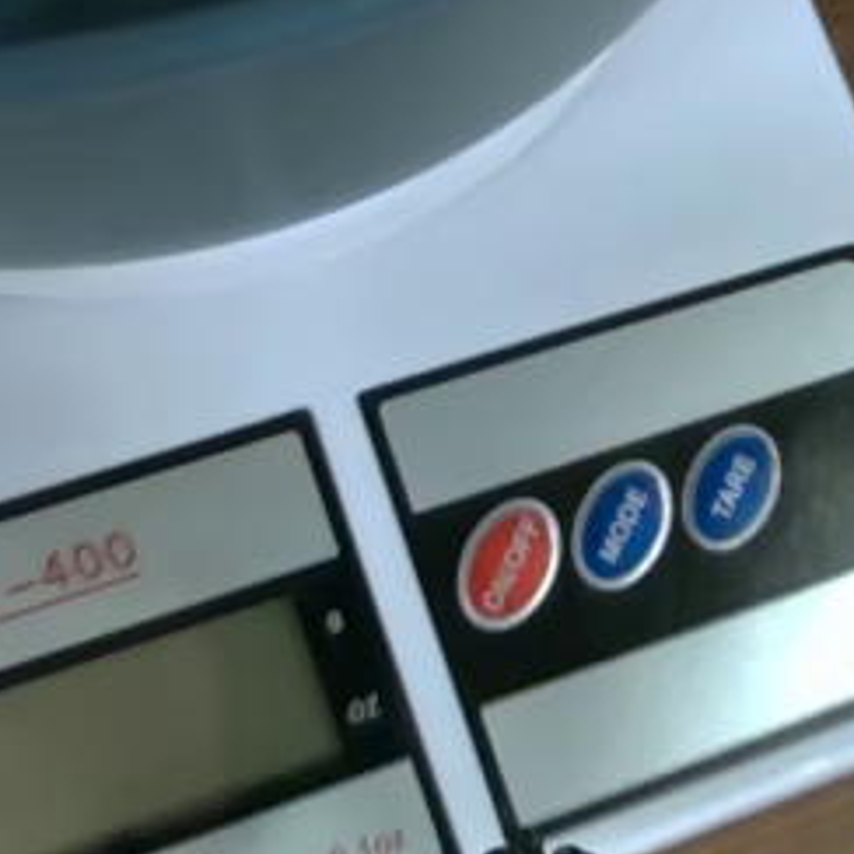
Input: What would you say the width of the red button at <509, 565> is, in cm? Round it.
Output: 1cm
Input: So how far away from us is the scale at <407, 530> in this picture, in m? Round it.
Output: 0.13m
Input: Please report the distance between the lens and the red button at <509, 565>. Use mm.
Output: 135mm
